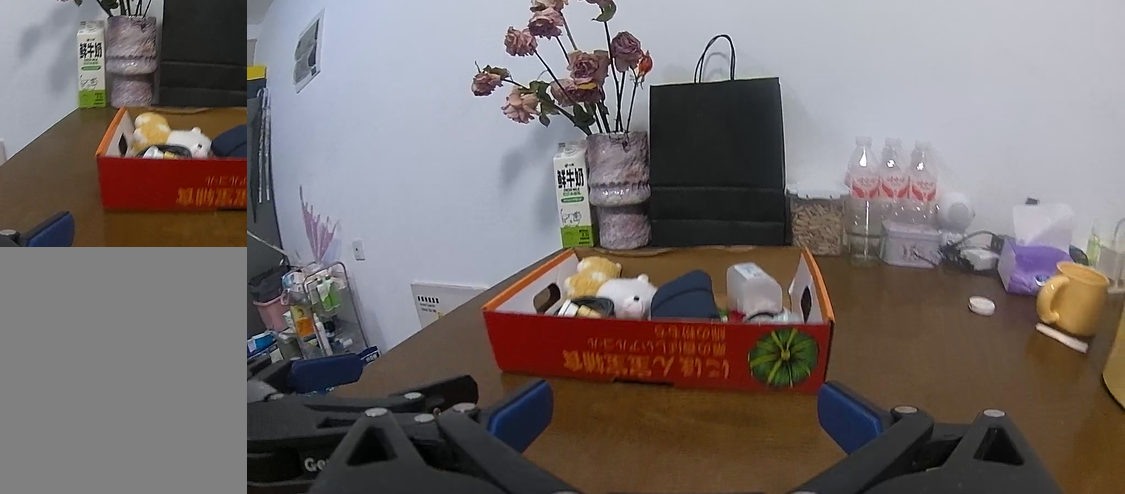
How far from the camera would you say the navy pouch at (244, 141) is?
0.396 m
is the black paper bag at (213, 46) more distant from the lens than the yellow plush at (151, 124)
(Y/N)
Y
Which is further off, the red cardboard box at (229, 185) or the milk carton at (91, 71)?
the milk carton
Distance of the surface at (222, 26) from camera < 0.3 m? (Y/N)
N
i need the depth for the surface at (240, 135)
0.412 m
